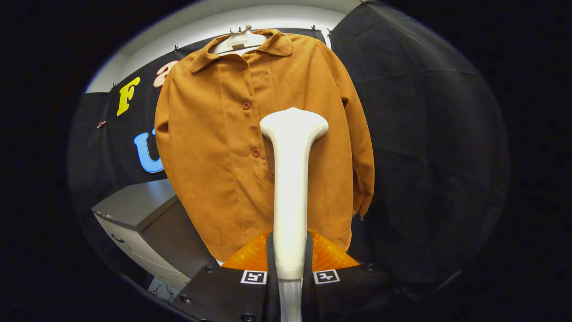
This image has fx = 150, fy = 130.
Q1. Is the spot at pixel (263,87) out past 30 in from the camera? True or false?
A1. false

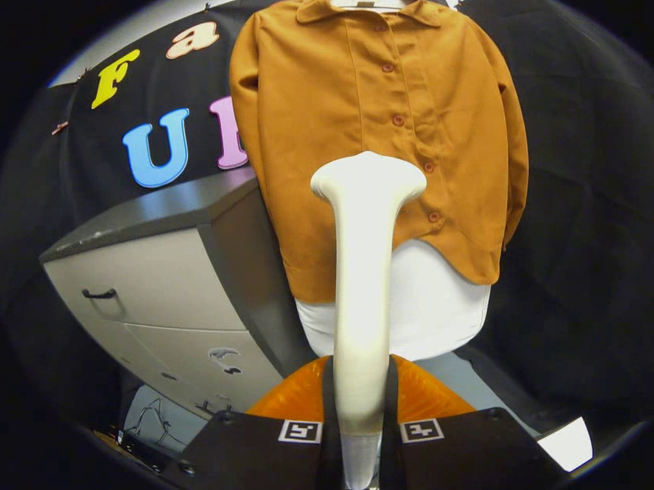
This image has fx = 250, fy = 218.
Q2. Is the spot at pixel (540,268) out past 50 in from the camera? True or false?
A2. false

